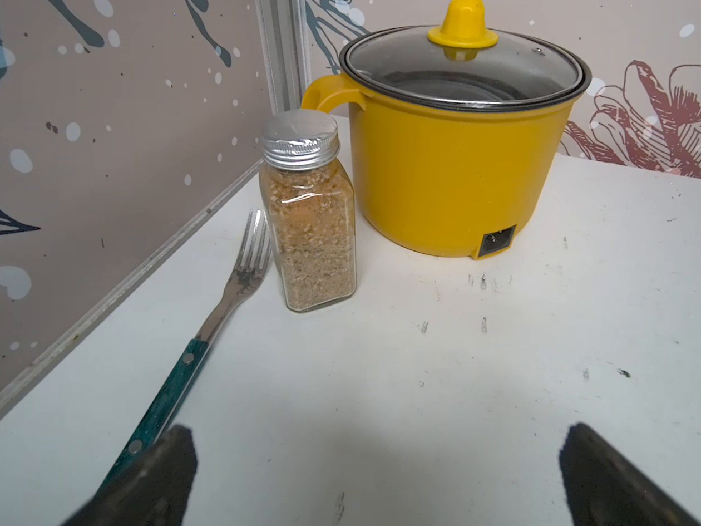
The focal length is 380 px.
the yellow pot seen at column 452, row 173 ahead of fingertips along the approach axis ... 0.165m
pre-approach TCP alignment for the yellow pot ... Right by 0.048m; up by 0.010m
the spice jar side-to-side offset from the gripper axis ... Left by 0.038m
camera depth of the spice jar ... 0.209m
the fork left/right of gripper ... Left
